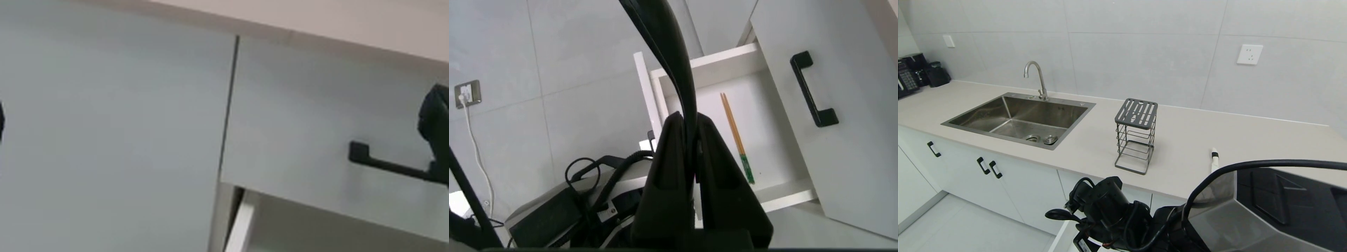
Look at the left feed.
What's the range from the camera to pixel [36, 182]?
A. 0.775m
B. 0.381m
A. 0.775m

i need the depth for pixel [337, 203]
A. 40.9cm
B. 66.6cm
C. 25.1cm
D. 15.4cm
B. 66.6cm

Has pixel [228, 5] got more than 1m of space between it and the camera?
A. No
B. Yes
A. No

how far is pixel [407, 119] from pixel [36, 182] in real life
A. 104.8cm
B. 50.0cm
B. 50.0cm

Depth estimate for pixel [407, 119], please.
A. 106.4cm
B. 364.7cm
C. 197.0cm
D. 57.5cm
D. 57.5cm

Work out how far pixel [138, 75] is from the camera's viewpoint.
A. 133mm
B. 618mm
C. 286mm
B. 618mm

